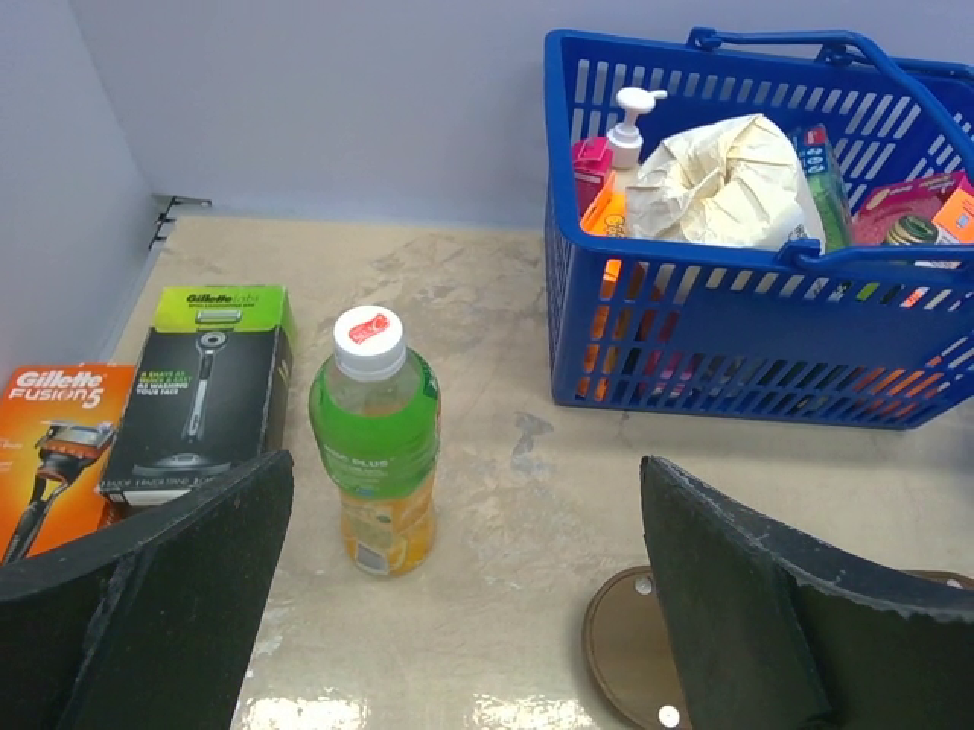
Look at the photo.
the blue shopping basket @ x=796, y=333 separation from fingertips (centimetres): 33.7
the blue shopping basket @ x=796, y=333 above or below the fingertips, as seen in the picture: above
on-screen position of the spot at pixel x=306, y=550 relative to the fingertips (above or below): below
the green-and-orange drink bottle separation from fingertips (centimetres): 11.9
